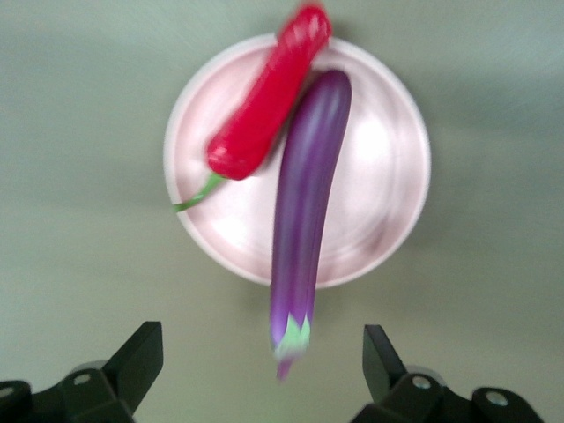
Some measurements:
Input: Ignore everything else; how wide is the eggplant seen at x=304, y=212 (cm)?
Output: 3.7 cm
Input: How long is the eggplant seen at x=304, y=212 (cm)?
Output: 22.1 cm
Input: Estimate, in the real 3D scene, the distance from the pink plate seen at x=388, y=219 to the chili seen at x=265, y=107. (in cm)
Output: 13.3 cm
Input: What's the distance from my viewpoint to the chili seen at x=265, y=107 (cm)?
Output: 22.2 cm
